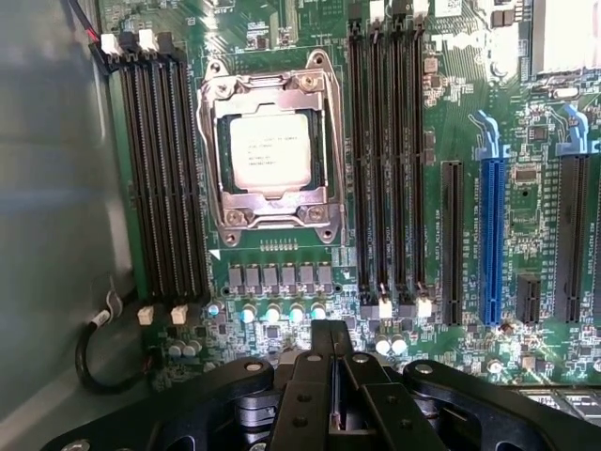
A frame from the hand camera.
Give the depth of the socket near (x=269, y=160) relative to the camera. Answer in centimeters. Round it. 20 centimeters
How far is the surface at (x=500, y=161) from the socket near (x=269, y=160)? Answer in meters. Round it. 0.12 meters
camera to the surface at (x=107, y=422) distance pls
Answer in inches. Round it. 3 inches
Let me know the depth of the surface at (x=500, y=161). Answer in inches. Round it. 7 inches
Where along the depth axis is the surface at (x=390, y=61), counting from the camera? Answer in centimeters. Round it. 19 centimeters
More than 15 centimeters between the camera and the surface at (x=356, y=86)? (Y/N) Y
